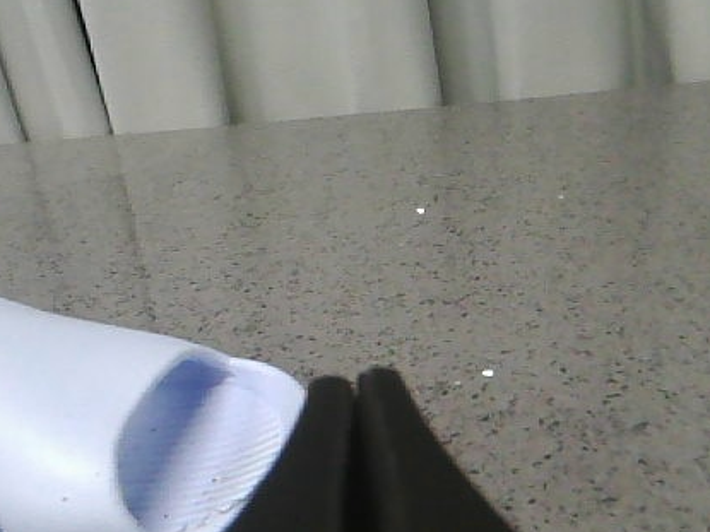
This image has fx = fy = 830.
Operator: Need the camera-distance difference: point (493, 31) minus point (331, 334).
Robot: about 26.9cm
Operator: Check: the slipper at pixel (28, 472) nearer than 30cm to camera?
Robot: yes
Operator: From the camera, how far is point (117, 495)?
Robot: about 21.2cm
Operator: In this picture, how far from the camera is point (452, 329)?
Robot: about 33.0cm
